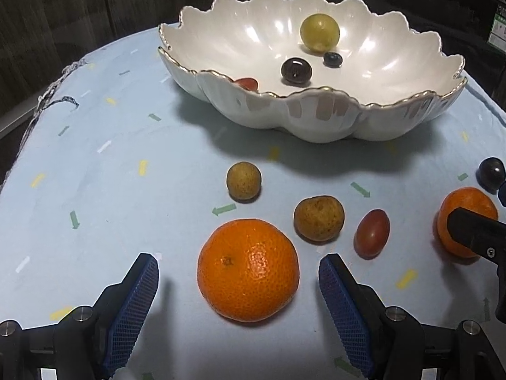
By the rule that equal-sized things look smaller with distance, which of two equal-sized objects at these positions would seem largest, the mandarin at pixel (247, 263) or the yellow-green grape at pixel (319, 30)?
The mandarin.
First claim: the yellow-green grape at pixel (319, 30) is nearer the camera than the mandarin at pixel (247, 263). Second claim: the mandarin at pixel (247, 263) is nearer the camera than the yellow-green grape at pixel (319, 30). Which is false, the second claim or the first claim?
The first claim.
